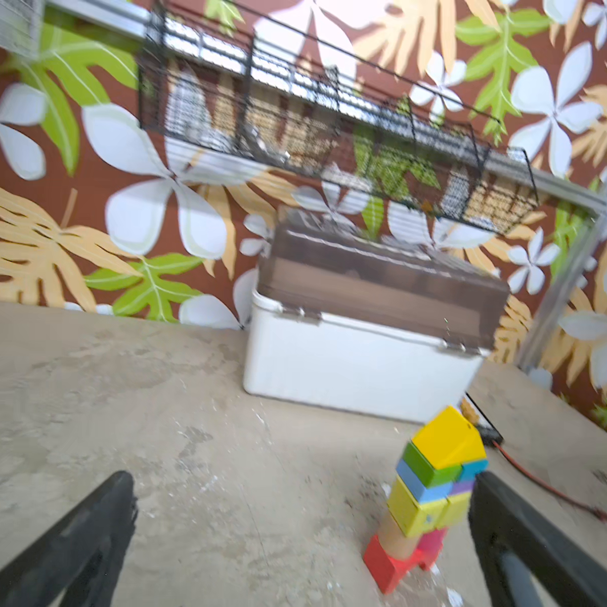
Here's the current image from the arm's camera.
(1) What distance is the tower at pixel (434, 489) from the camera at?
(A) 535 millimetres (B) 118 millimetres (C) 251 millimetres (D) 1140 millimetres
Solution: (C)
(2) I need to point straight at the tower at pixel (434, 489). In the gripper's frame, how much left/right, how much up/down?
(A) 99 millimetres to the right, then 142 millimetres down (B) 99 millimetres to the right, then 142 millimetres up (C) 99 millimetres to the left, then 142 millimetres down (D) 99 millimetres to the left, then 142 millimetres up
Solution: (A)
